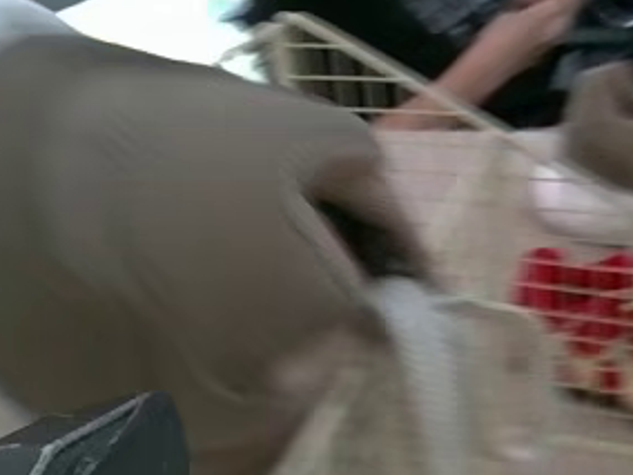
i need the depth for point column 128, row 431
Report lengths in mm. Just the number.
79

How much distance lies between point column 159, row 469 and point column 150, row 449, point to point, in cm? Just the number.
0.3

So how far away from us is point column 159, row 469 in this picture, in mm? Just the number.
87

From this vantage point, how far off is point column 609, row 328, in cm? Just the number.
43.2

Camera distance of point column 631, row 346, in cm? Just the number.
42.5

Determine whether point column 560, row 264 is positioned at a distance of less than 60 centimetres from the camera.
Yes.

